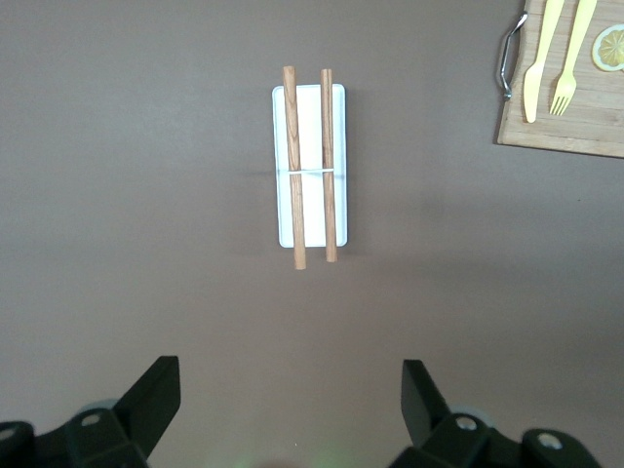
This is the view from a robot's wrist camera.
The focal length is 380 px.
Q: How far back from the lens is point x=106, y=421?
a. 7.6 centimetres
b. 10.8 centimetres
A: b.
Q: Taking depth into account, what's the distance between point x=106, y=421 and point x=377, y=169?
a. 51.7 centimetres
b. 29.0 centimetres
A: a.
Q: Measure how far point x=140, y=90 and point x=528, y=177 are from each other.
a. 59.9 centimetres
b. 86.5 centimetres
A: a.
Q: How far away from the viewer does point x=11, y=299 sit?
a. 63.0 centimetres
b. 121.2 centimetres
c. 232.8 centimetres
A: a.
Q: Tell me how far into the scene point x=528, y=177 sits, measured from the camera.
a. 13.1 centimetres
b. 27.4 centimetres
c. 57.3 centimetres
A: c.
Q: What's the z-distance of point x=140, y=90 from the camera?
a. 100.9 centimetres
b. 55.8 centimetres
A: b.
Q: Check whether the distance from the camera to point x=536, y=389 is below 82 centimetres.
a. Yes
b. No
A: a.
